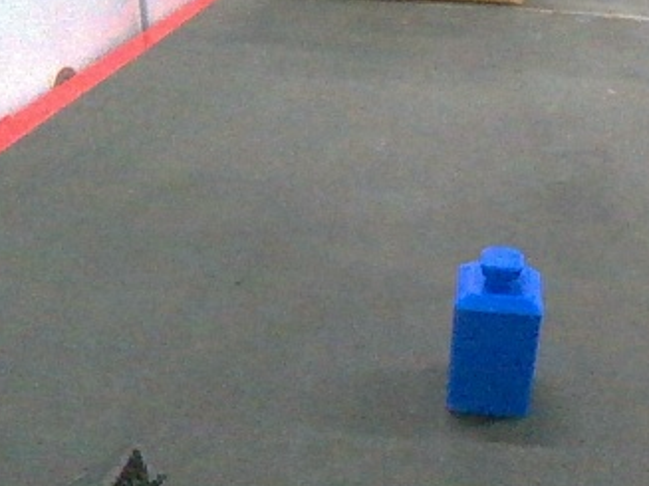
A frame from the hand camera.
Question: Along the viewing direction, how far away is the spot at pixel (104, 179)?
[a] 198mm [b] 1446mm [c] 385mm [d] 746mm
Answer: d

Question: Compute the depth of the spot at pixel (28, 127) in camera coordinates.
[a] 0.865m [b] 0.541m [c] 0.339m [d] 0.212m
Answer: a

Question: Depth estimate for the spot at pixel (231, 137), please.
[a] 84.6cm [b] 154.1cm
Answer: a

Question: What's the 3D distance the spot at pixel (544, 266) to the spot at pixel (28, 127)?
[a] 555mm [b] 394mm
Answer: a

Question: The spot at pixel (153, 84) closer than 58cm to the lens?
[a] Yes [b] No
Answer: b

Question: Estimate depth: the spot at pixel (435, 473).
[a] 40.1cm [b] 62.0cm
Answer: a

